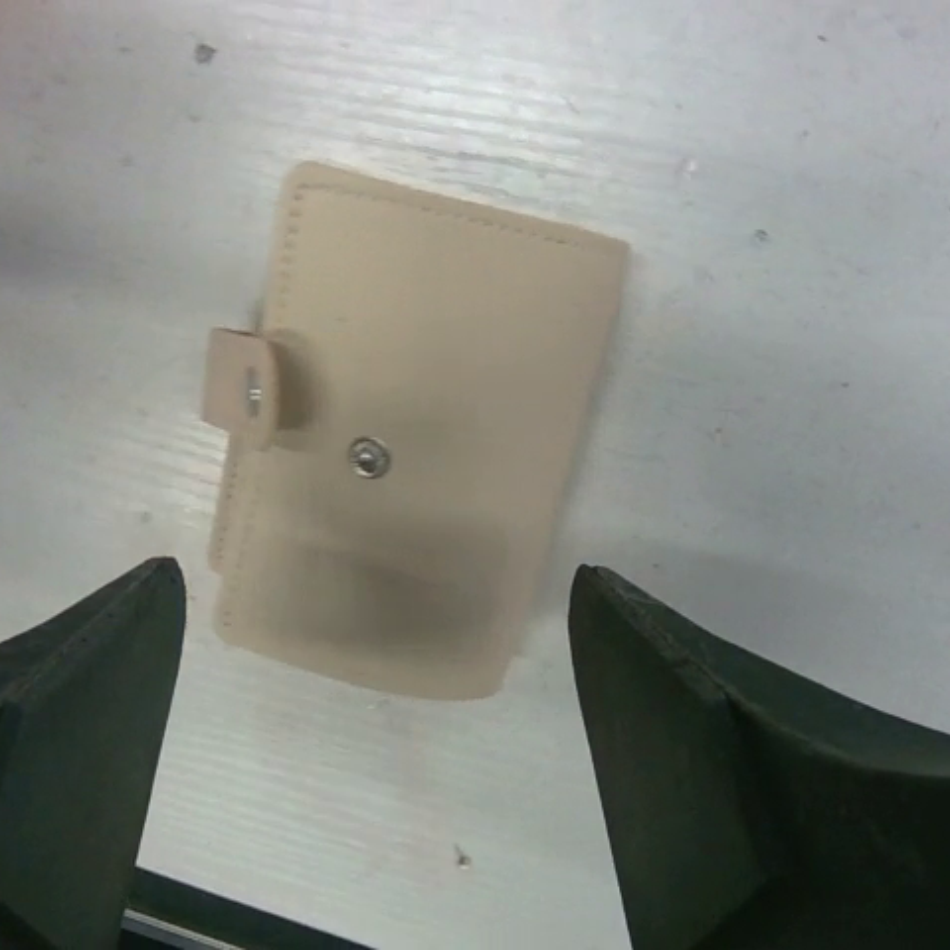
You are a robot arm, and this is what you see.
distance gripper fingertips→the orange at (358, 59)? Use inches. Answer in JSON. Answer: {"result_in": null}
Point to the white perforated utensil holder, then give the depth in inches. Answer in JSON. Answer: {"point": null, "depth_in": null}
distance from fingertips to the tan card holder at (410, 475)? Use inches. Answer in JSON. Answer: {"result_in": 2.1}
